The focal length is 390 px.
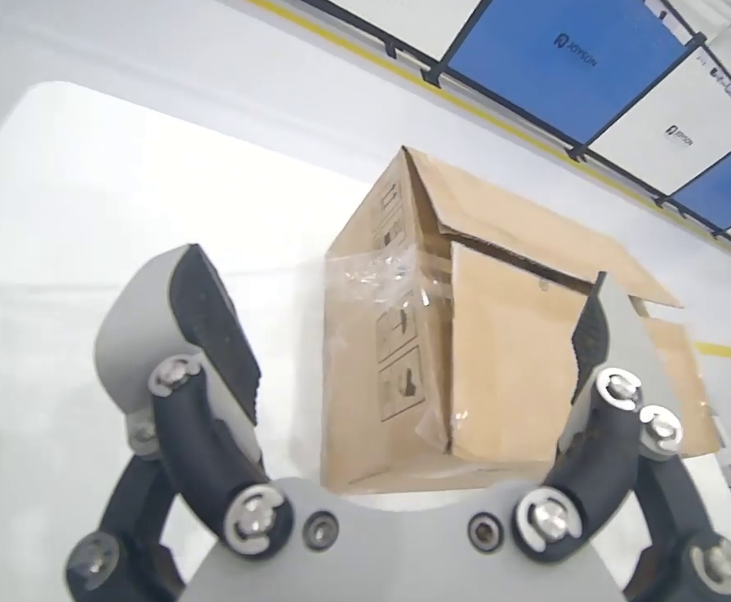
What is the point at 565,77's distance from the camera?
230.8 centimetres

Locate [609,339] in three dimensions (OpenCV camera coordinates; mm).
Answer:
(60, 10, 92)

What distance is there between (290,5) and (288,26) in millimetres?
236

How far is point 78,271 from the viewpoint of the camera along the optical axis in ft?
1.039

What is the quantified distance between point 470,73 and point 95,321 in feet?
8.532

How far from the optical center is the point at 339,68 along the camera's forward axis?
191.5cm

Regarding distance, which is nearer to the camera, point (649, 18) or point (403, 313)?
point (403, 313)

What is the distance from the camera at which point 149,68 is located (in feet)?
4.344

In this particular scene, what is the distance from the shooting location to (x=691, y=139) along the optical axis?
277.9 cm

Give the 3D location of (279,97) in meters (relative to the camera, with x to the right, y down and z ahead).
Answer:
(-0.364, -0.855, 1.581)

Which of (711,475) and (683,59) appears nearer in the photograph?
(711,475)

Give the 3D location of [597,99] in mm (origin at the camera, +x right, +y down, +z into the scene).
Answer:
(1646, -1429, 2472)

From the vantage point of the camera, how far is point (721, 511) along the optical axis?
0.555 meters

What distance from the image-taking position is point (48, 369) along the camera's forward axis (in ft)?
0.922

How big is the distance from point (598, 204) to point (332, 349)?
3011 mm

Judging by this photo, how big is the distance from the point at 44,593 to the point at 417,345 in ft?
0.820

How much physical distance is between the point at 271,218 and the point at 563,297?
0.302 metres

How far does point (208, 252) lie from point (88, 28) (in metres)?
1.508

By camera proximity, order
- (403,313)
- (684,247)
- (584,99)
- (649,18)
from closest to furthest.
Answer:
(403,313), (649,18), (584,99), (684,247)

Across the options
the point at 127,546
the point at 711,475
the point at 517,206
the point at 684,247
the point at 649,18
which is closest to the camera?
the point at 127,546

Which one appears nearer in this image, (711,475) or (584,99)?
(711,475)

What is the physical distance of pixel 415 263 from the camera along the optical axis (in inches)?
10.40

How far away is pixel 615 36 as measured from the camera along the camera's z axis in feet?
6.742
